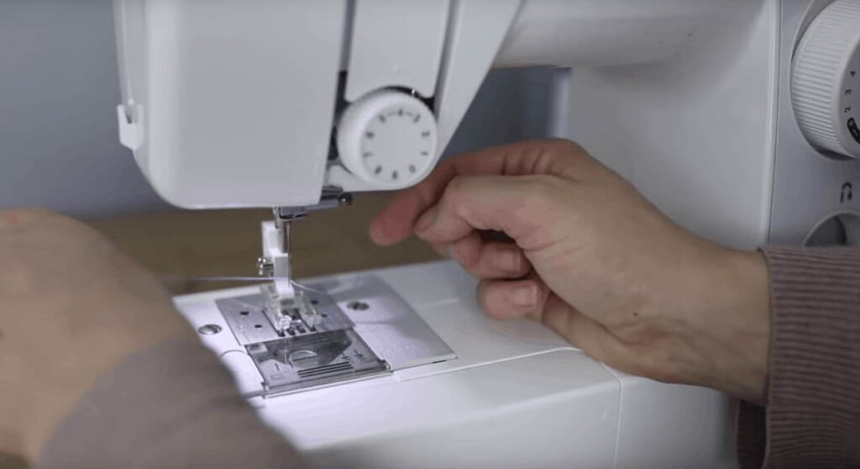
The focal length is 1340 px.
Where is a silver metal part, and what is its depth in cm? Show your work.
Pixel: (331, 334)
Endpoints: (235, 334), (436, 334)
Apparent size = 436 - 235 = 201 px
Actual size ≈ 6.5 cm
Depth = focal length · actual size / apparent size = 1340 · 6.5 / 201 = 43.3 cm
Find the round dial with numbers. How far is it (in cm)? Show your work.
Pixel: (388, 139)
Endpoints: (338, 123), (436, 155)
Apparent size = √((436 - 338)² + (155 - 123)²) = 103 px
Actual size ≈ 2.9 cm
Depth = focal length · actual size / apparent size = 1340 · 2.9 / 103 = 37.7 cm
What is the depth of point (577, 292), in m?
0.428
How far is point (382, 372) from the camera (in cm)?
41.4
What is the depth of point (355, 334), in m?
0.436
